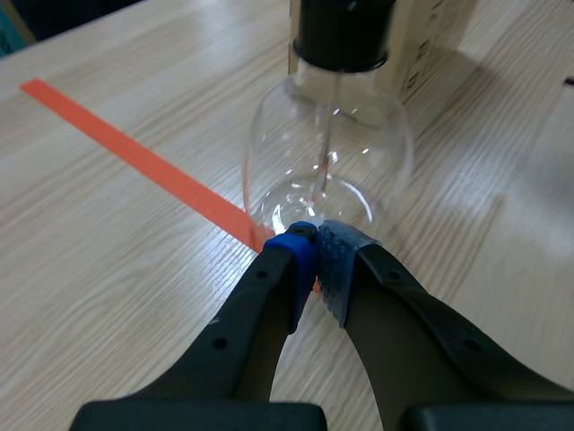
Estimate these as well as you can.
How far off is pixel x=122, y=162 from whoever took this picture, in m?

That's 0.265 meters.

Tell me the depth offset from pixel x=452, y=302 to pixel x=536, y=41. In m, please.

Just about 0.187 meters.

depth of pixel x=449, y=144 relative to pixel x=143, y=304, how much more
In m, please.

0.087 meters.

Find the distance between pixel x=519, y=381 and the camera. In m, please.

Around 0.062 meters.

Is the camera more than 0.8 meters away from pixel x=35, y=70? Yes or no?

No.

